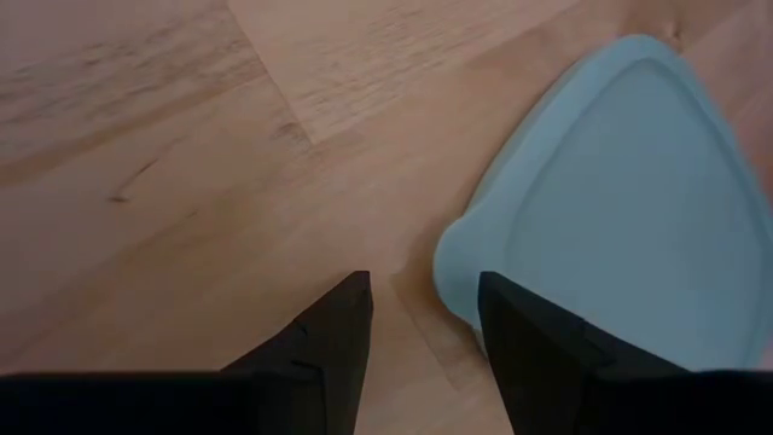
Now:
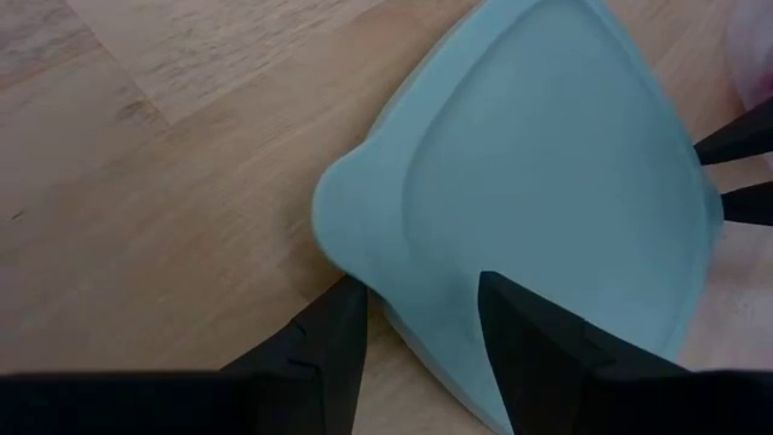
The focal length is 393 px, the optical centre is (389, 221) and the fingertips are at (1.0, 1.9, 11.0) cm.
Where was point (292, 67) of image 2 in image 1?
[416, 101]
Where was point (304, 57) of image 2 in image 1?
[426, 93]
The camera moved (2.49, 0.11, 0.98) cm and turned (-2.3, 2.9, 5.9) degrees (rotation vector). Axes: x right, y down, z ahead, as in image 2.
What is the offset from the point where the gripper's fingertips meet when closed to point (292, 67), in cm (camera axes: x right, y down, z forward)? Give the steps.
In image 1: (416, 101)
Lens distortion: small
With the camera's turn undone = (416, 101) rotated by (2.3, -2.9, -5.9) degrees = (383, 83)
Parallax in x = 383 - 292 = 91 px
Pixels from centre = 383 - 389 = -6 px
Depth = (focal length × move right - pixels from centre × move ahead) / parallax = (393 × 2.49 - (-6) × 0.98) / 91 = (978.57 - (-5.88)) / 91 = 984.45 / 91 = 10.8 cm
Right of the camera = (x - centre x) × depth / focal length = (292 - 389) × 10.8 / 393 = -2.7 cm
Down from the camera = (y - centre y) × depth / focal length = (67 - 221) × 10.8 / 393 = -4.2 cm
Offset = (right, down, depth) - fingertips = (-2.7, -4.2, 10.8) - (1.0, 1.9, 11.0) = (-3.7, -6.1, -0.2) cm
Between the fingers? no
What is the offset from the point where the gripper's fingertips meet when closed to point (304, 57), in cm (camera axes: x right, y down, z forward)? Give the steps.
In image 1: (426, 93)
Lens distortion: small
With the camera's turn undone = (426, 93) rotated by (2.3, -2.9, -5.9) degrees = (392, 74)
Parallax in x = 392 - 304 = 88 px
Pixels from centre = 392 - 389 = 3 px
Depth = (focal length × move right - pixels from centre × move ahead) / parallax = (393 × 2.49 - 3 × 0.98) / 88 = (978.57 - 2.94) / 88 = 975.63 / 88 = 11.1 cm
Right of the camera = (x - centre x) × depth / focal length = (304 - 389) × 11.1 / 393 = -2.4 cm
Down from the camera = (y - centre y) × depth / focal length = (57 - 221) × 11.1 / 393 = -4.6 cm
Offset = (right, down, depth) - fingertips = (-2.4, -4.6, 11.1) - (1.0, 1.9, 11.0) = (-3.4, -6.5, 0.1) cm
Between the fingers? no
